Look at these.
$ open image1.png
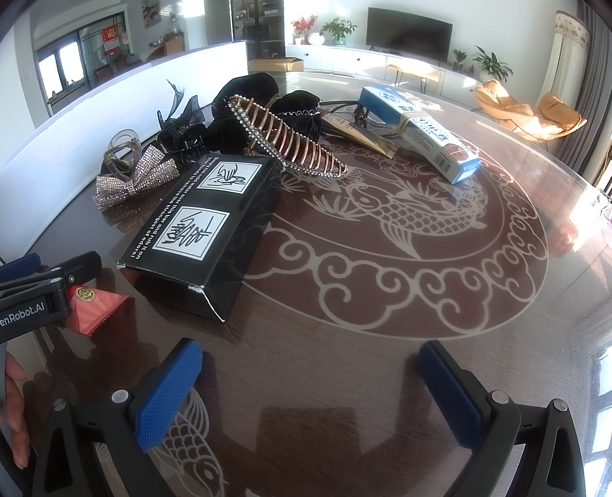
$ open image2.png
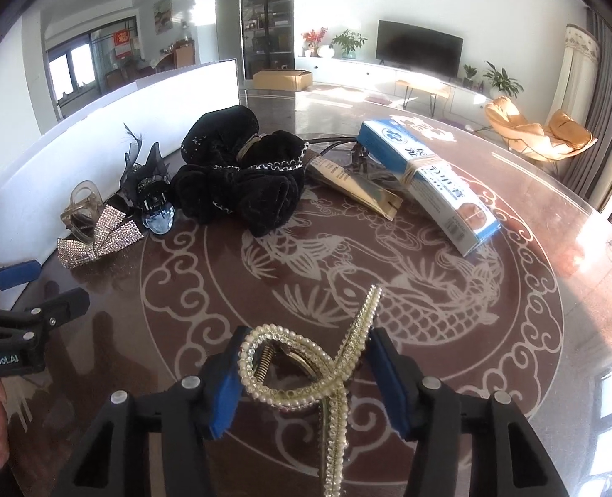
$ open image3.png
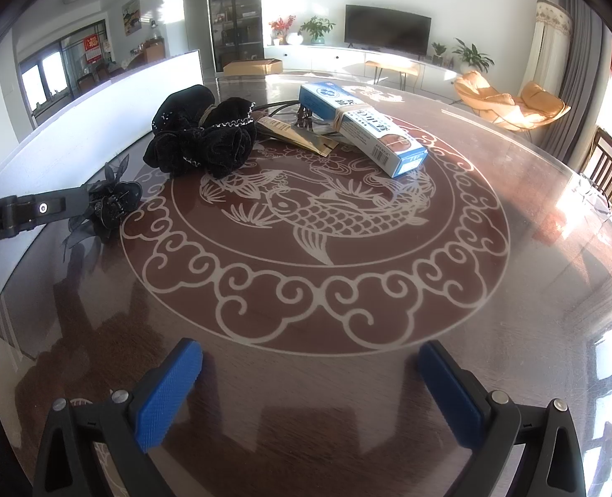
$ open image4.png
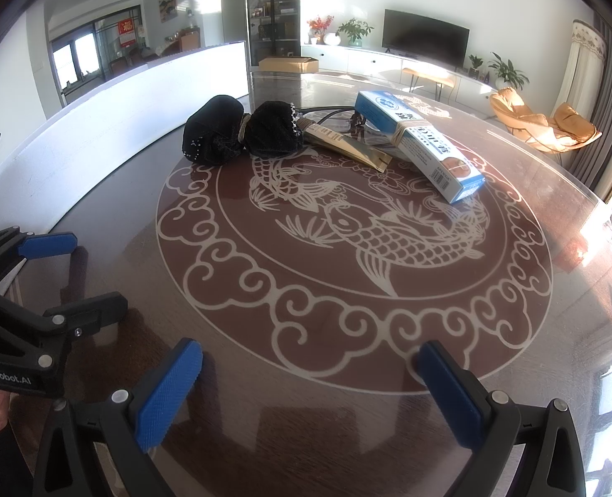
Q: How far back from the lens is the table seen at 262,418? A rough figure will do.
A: 4 in.
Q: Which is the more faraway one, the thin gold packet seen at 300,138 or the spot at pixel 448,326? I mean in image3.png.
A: The thin gold packet seen at 300,138.
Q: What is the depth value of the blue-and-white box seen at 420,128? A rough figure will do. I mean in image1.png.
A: 8 in.
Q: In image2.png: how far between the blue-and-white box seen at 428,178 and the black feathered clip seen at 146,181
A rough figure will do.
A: 8 in.
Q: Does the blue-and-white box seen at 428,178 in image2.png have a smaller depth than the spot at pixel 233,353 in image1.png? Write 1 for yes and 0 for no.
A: 0
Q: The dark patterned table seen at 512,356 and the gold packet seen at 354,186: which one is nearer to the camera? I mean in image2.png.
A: The dark patterned table.
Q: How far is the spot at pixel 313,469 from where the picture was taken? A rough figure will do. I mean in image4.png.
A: 3 in.
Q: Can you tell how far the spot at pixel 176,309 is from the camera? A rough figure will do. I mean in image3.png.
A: 5 in.
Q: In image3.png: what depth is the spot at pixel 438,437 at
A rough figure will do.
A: 3 in.
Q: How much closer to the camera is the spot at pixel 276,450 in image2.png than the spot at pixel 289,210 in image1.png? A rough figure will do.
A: 3 in.
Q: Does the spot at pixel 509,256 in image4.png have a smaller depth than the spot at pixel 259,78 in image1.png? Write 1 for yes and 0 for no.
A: 1
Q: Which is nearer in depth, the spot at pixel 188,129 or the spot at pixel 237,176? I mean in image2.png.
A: The spot at pixel 237,176.
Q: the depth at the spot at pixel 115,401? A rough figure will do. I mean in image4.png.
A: 2 in.
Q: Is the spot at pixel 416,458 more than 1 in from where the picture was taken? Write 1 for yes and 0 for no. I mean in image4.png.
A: 1
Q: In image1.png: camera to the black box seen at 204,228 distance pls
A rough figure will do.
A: 5 in.
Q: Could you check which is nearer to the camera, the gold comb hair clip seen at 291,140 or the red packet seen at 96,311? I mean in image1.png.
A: The red packet.
